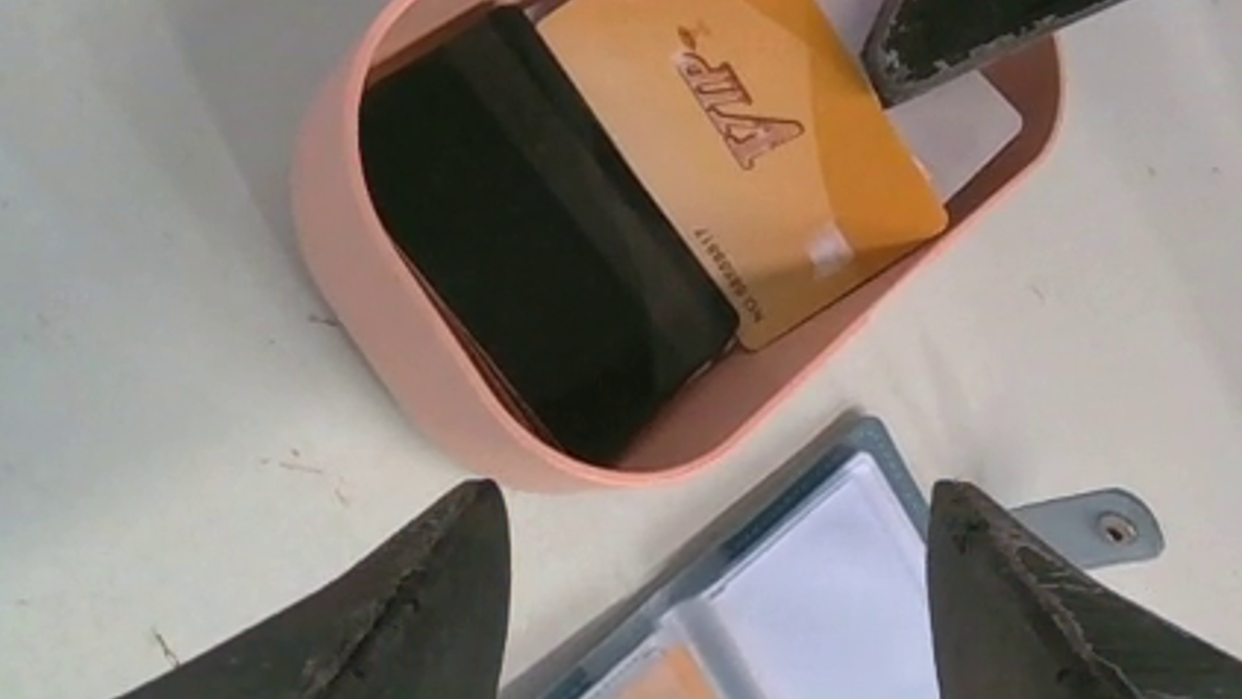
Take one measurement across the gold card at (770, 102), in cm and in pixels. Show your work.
Actual span ≈ 5.1 cm
Opposite edges: (645, 184), (847, 53)
Apparent span = √((847 − 645)² + (184 − 53)²) = 241 px
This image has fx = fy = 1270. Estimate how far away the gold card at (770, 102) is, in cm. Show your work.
Distance = focal length × actual span ÷ apparent span = 1270 × 5.1 ÷ 241 = 26.9 cm
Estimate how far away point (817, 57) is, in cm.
26.9
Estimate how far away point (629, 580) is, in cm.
26.9
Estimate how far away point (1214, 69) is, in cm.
43.5
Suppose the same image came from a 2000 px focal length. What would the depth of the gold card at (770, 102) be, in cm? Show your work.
Distance = focal length × actual span ÷ apparent span = 2000 × 5.1 ÷ 241 = 42.3 cm
